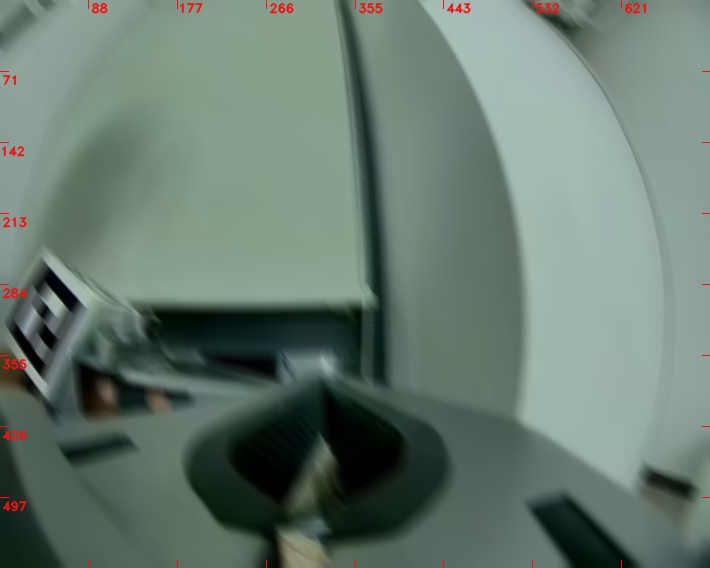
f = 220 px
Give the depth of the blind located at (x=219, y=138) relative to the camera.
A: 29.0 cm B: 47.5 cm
A

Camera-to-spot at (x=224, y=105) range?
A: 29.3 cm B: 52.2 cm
A

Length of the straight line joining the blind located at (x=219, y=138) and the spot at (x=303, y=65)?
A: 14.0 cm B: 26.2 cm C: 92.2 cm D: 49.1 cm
B

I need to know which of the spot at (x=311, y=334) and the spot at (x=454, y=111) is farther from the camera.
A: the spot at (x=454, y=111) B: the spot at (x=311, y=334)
B

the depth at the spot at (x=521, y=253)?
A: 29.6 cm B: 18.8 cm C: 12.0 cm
C

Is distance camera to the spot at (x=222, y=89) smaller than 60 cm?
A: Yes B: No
A

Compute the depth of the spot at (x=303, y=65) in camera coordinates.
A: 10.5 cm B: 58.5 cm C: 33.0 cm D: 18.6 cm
C

